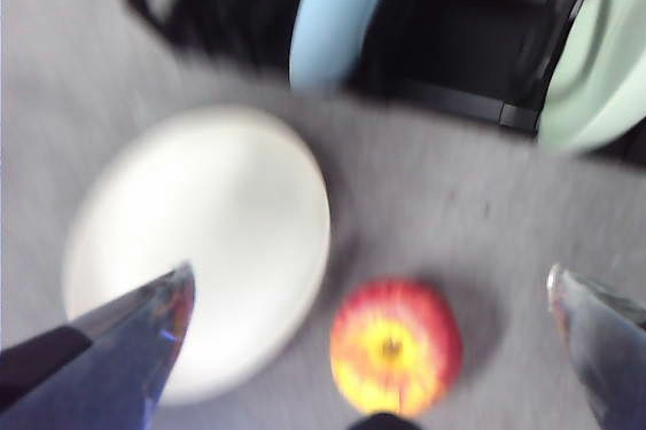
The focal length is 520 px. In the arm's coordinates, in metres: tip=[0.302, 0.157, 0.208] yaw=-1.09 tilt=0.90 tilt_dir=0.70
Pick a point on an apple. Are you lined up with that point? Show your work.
Apple: at (396, 338)
Where the gripper would land if it went straight down: (446, 365)
Gap right in the image ≈ -0.023 m
Gap up in the image ≈ 0.012 m
Image right, in the arm's axes = (cos(yaw), sin(yaw)) = (cos(-1.09), sin(-1.09)) = (0.462, -0.887)
Image up, in the arm's axes = (-sin(yaw), cos(yaw)) = (0.887, 0.462)
Move = gap right × image right + gap up × image up = -0.023 × (0.462, -0.887) + 0.012 × (0.887, 0.462) = (0.000, 0.026) m
New position = tip + move = (0.302, 0.157) + (0.000, 0.026) = (0.302, 0.183) m
Length of the move = √(0.000² + 0.026²) = 0.026 m
Lined up (within 0.02 m)? 0.026 ≥ 0.02, so no
